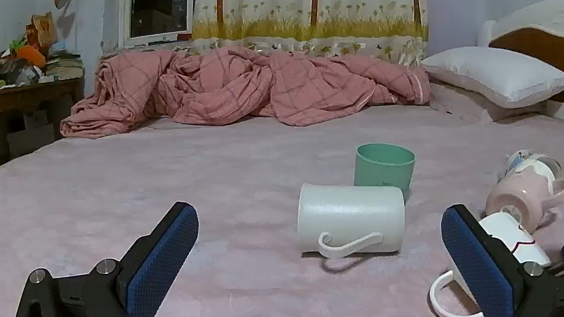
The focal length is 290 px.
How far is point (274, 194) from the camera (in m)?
0.468
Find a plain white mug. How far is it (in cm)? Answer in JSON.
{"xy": [341, 222], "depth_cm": 28.0}
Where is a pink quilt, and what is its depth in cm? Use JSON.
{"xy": [228, 84], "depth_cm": 104.6}
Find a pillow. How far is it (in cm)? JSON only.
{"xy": [513, 80], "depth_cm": 81.7}
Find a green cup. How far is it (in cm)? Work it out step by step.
Pixel: (380, 164)
Edge pixels: (355, 162), (412, 169)
Size in pixels = sqrt((412 - 355)^2 + (169 - 162)^2) = 57 px
Actual size ≈ 8.3 cm
Distance from the camera = focal length * actual size / size in pixels = 290 * 8.3 / 57 = 42.2 cm
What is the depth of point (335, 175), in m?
0.549
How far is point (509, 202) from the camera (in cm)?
28.9
